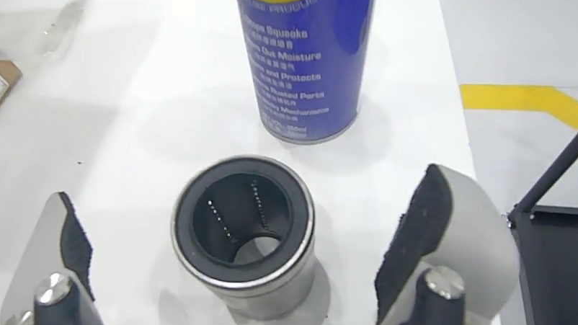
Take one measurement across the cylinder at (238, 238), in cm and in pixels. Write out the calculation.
Real size ≈ 5.1 cm
Endpoints: (172, 238), (313, 238)
Apparent size = 313 - 172 = 141 px
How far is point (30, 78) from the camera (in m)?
0.30
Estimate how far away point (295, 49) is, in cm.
15.8
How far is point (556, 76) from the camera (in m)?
0.94
